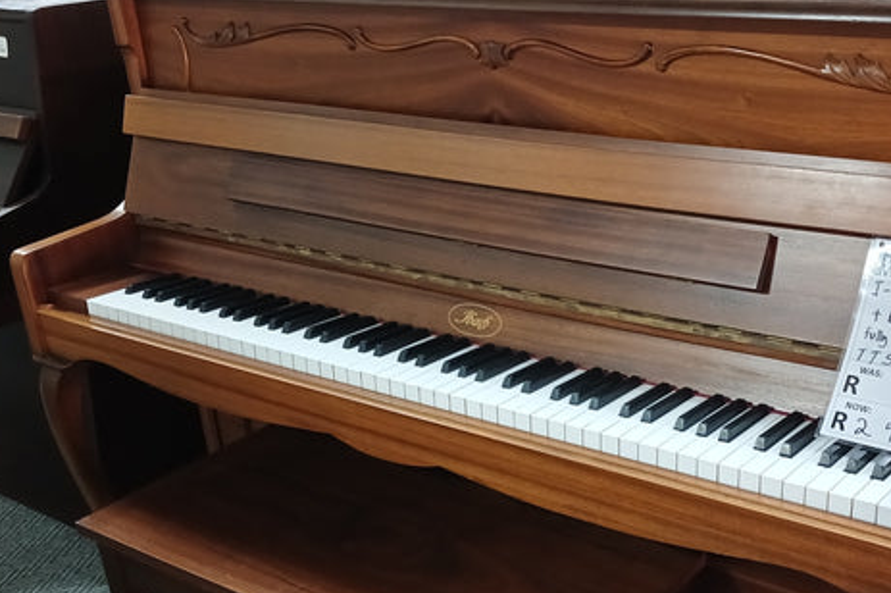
| camera-to-piano front panel at <636, 81> distance | 216 cm |
| the piano keyboard at <532, 395> depth value | 216 cm |
